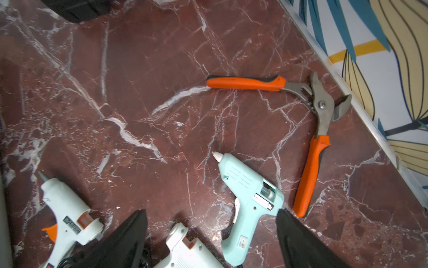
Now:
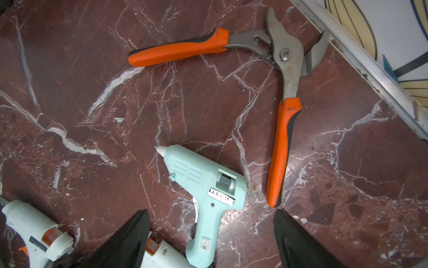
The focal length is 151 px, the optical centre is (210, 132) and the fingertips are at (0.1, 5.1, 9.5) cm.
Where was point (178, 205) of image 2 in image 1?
[216, 207]
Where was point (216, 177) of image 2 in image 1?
[261, 185]
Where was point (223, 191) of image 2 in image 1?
[265, 198]
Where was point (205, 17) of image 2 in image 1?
[266, 65]
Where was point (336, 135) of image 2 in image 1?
[349, 169]
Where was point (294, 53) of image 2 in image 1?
[328, 105]
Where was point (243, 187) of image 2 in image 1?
[281, 197]
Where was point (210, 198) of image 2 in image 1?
[254, 202]
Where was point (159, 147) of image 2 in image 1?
[216, 153]
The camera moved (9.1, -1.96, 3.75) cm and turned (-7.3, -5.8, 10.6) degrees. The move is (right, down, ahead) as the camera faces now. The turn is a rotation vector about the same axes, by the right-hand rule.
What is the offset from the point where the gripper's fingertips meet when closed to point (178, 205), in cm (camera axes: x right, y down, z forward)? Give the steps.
In image 1: (216, 207)
Lens distortion: small
Without the rotation = (216, 207) rotated by (7.3, 5.8, -10.6) degrees = (242, 182)
Disparity in x = 242 - 178 = 64 px
Pixels from centre = 242 - 210 = 32 px
Depth = (focal length * move right - pixels from centre * move ahead) / disparity = (151 * 9.1 - 32 * 3.75) / 64 = (1374.1 - 120) / 64 = 1254.1 / 64 = 19.6 cm
Right of the camera ~ -4.1 cm
Down from the camera ~ 8.9 cm
Offset = (right, down, depth) - fingertips = (-4.1, 8.9, 19.6) - (0.1, 5.1, 9.5) = (-4.2, 3.8, 10.1) cm
Between the fingers? no
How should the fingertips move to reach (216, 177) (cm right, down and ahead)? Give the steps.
In image 1: (261, 185)
Lens distortion: small
Without the rotation = (261, 185) rotated by (7.3, 5.8, -10.6) degrees = (284, 154)
Disparity in x = 284 - 216 = 68 px
Pixels from centre = 284 - 210 = 74 px
Depth = (focal length * move right - pixels from centre * move ahead) / disparity = (151 * 9.1 - 74 * 3.75) / 68 = (1374.1 - 277.5) / 68 = 1096.6 / 68 = 16.1 cm
Right of the camera ~ 0.6 cm
Down from the camera ~ 4.5 cm
Offset = (right, down, depth) - fingertips = (0.6, 4.5, 16.1) - (0.1, 5.1, 9.5) = (0.5, -0.6, 6.6) cm
Between the fingers? no
